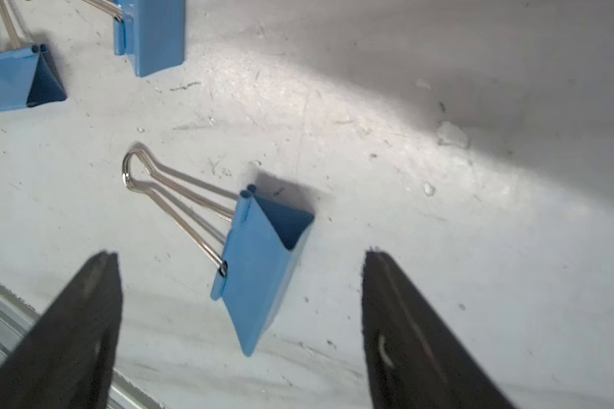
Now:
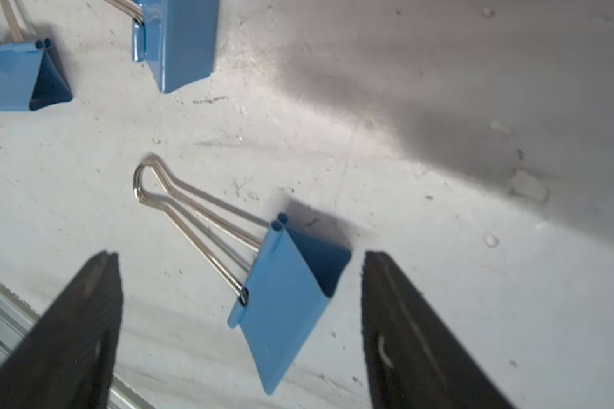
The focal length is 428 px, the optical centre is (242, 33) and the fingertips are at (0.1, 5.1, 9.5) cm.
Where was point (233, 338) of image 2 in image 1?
[217, 313]
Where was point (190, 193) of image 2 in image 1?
[172, 176]
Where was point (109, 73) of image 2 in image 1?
[97, 71]
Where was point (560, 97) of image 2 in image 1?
[467, 52]
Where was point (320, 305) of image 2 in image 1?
[283, 260]
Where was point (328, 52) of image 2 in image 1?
[279, 32]
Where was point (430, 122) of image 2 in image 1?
[367, 86]
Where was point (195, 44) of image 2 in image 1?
[166, 34]
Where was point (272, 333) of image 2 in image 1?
[249, 301]
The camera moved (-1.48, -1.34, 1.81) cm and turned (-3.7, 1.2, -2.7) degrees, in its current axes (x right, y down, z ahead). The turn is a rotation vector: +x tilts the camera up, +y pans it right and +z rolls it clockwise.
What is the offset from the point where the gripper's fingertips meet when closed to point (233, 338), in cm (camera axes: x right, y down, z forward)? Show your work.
Same point in image 1: (217, 313)
Lens distortion: small
Without the rotation = (217, 313) rotated by (3.7, -1.2, 2.7) degrees = (197, 274)
Shift in y = 274 - 338 = -64 px
Pixels from centre = 274 - 33 = 241 px
Depth = (focal length × move down - pixels from centre × move ahead) / shift = (428 × (-1.34) - 241 × 1.81) / (-64) = (-573.52 - 436.21) / (-64) = -1009.73 / (-64) = 15.8 cm
Right of the camera ≈ -0.3 cm
Down from the camera ≈ 10.5 cm
Offset = (right, down, depth) - fingertips = (-0.3, 10.5, 15.8) - (0.1, 5.1, 9.5) = (-0.4, 5.4, 6.3) cm
If I closed now, would that point be between the fingertips? no
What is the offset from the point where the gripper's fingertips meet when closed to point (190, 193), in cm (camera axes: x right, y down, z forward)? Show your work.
Same point in image 1: (172, 176)
Lens distortion: small
Without the rotation = (172, 176) rotated by (3.7, -1.2, 2.7) degrees = (158, 143)
Shift in y = 143 - 193 = -50 px
Pixels from centre = 143 - 33 = 110 px
Depth = (focal length × move down - pixels from centre × move ahead) / shift = (428 × (-1.34) - 110 × 1.81) / (-50) = (-573.52 - 199.1) / (-50) = -772.62 / (-50) = 15.5 cm
Right of the camera ≈ -1.9 cm
Down from the camera ≈ 5.4 cm
Offset = (right, down, depth) - fingertips = (-1.9, 5.4, 15.5) - (0.1, 5.1, 9.5) = (-2.0, 0.3, 6.0) cm
If I closed now, would that point be between the fingertips? no
